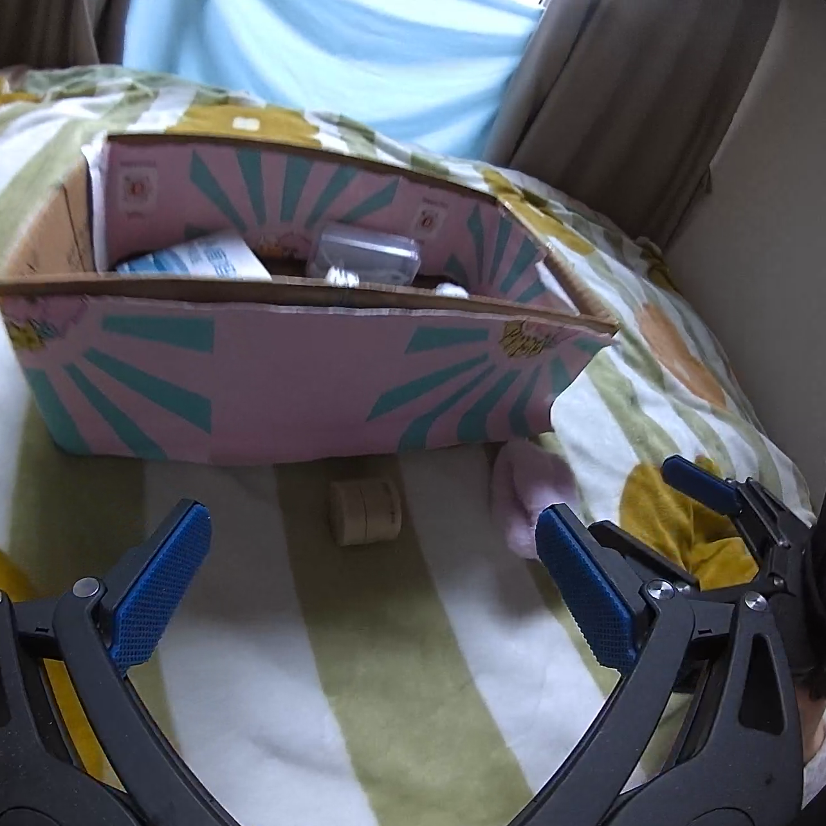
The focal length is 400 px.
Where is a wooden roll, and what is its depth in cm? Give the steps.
Position in the image: (365, 515)
Endpoints: (330, 515), (401, 507)
Apparent span = sqrt((401 - 330)**2 + (515 - 507)**2) = 71 px
Physical span ~ 3.4 cm
Depth = focal length * physical span / apparent span = 400 * 3.4 / 71 = 19.2 cm
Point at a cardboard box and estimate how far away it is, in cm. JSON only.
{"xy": [285, 380], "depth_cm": 15.5}
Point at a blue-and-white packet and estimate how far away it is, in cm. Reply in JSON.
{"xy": [195, 261], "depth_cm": 21.3}
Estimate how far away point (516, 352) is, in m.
0.19
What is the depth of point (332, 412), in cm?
18.3
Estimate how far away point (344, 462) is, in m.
0.22
